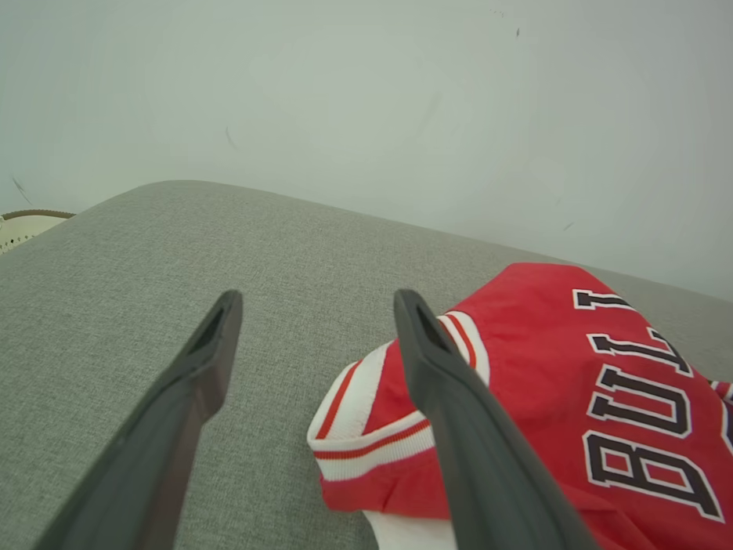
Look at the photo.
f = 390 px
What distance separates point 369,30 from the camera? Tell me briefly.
Roughly 50.6 cm from the viewpoint.
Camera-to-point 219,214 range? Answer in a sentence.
It's 36.5 cm away.
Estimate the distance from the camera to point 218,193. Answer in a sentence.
The camera is 41.6 cm from point 218,193.
